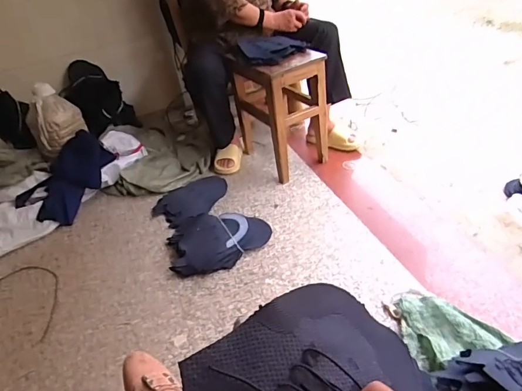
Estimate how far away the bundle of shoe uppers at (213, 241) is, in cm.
126.3
